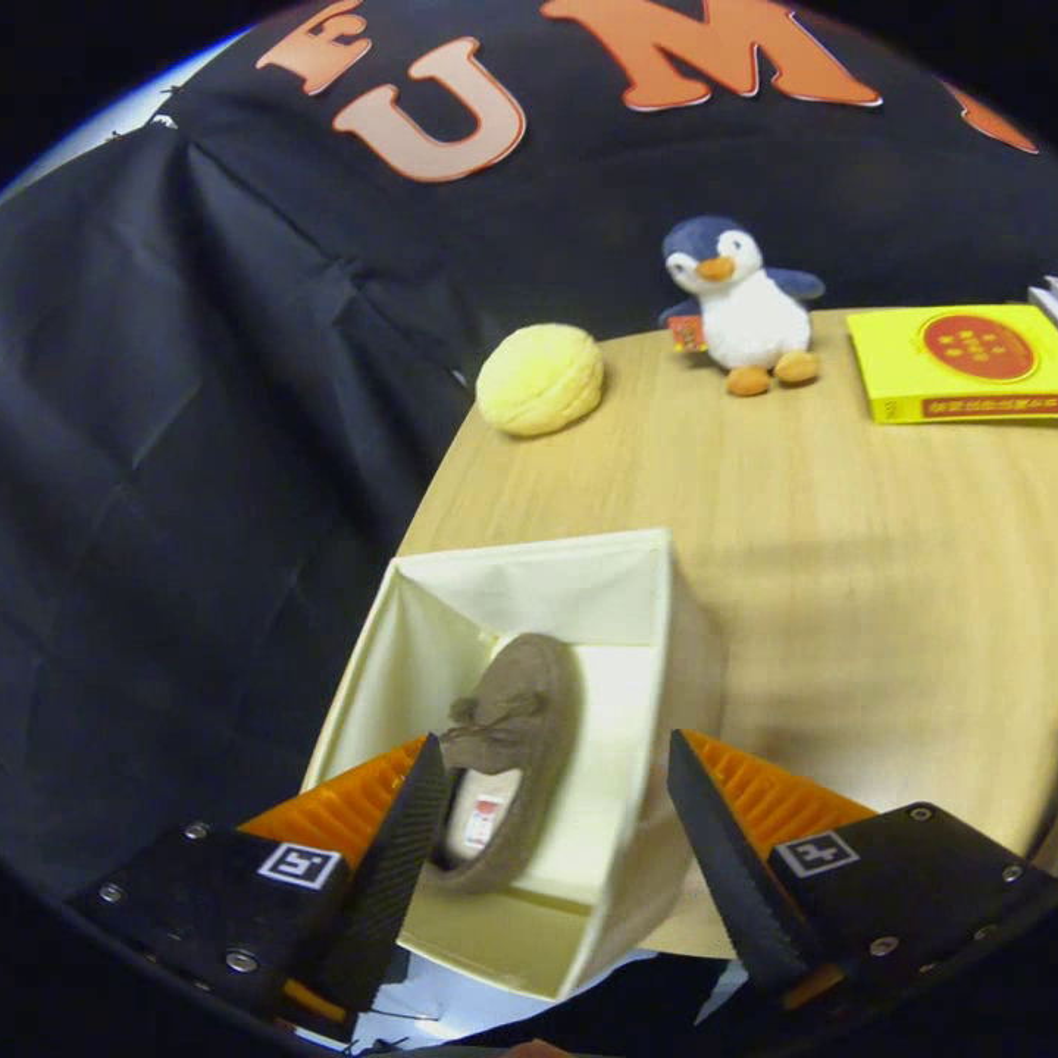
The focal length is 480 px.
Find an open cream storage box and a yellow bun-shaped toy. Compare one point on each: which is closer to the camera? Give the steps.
Open cream storage box: at (607, 589), depth: about 28.6 cm
Yellow bun-shaped toy: at (540, 379), depth: about 53.3 cm
Compare the depths: 28.6 < 53.3
Closer to the camera: open cream storage box
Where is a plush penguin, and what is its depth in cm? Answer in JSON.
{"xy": [744, 306], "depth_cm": 42.2}
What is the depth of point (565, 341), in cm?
53.6
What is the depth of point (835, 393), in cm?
43.0
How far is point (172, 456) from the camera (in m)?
0.621
